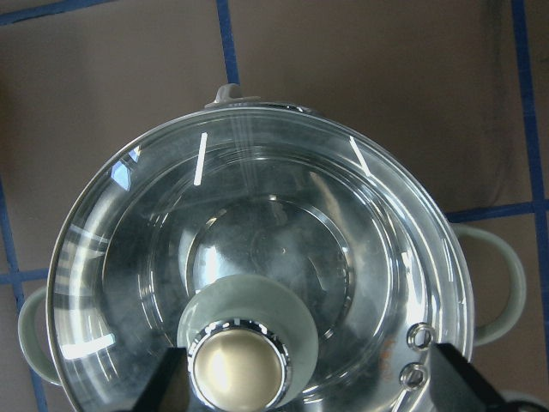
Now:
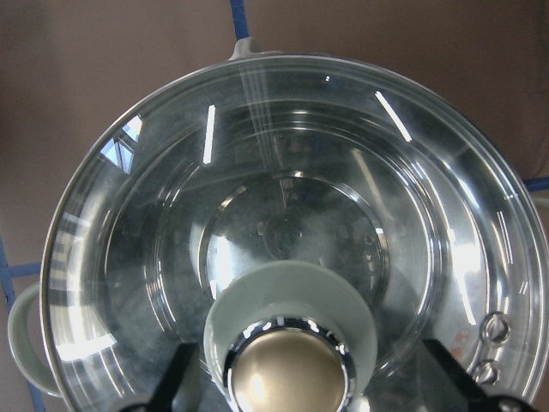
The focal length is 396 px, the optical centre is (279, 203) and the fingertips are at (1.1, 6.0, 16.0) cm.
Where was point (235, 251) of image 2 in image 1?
[219, 263]
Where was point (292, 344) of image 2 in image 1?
[245, 341]
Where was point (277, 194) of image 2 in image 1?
[257, 215]
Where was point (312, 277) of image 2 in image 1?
[268, 288]
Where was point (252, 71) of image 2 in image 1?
[230, 117]
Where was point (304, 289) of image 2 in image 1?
[258, 297]
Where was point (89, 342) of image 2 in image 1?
[88, 343]
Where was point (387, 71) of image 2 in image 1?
[342, 126]
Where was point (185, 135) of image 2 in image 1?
[178, 162]
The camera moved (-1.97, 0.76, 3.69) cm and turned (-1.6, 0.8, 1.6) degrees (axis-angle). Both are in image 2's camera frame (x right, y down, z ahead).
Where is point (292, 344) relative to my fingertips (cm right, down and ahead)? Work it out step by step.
Same point in image 1: (245, 341)
Lens distortion: small
With the camera's turn undone = (245, 341) rotated by (1.6, -0.8, -1.6) degrees = (243, 330)
Shift in x = 243 - 292 = -49 px
Pixels from centre = 243 - 279 = -36 px
Depth = (focal length * move right - pixels from centre * move ahead) / shift = (396 * (-1.97) - (-36) * 3.69) / (-49) = (-780.12 - (-132.84)) / (-49) = -647.28 / (-49) = 13.2 cm
Right of the camera = (x - centre x) * depth / focal length = (292 - 279) * 13.2 / 396 = 0.4 cm
Down from the camera = (y - centre y) * depth / focal length = (344 - 203) * 13.2 / 396 = 4.7 cm
From the fingertips = (right, down, depth) - fingertips = (0.4, 4.7, 13.2) - (1.1, 6.0, 16.0) = (-0.7, -1.3, -2.8) cm
Between the fingers? maybe
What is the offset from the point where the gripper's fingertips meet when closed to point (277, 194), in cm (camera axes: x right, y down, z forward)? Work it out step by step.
Same point in image 1: (257, 215)
Lens distortion: small
With the camera's turn undone = (257, 215) rotated by (1.6, -0.8, -1.6) degrees = (252, 205)
Shift in x = 252 - 277 = -25 px
Pixels from centre = 252 - 279 = -27 px
Depth = (focal length * move right - pixels from centre * move ahead) / shift = (396 * (-1.97) - (-27) * 3.69) / (-25) = (-780.12 - (-99.63)) / (-25) = -680.49 / (-25) = 27.2 cm
Right of the camera = (x - centre x) * depth / focal length = (277 - 279) * 27.2 / 396 = -0.1 cm
Down from the camera = (y - centre y) * depth / focal length = (194 - 203) * 27.2 / 396 = -0.6 cm
From the fingertips = (right, down, depth) - fingertips = (-0.1, -0.6, 27.2) - (1.1, 6.0, 16.0) = (-1.2, -6.6, 11.2) cm
Between the fingers? no
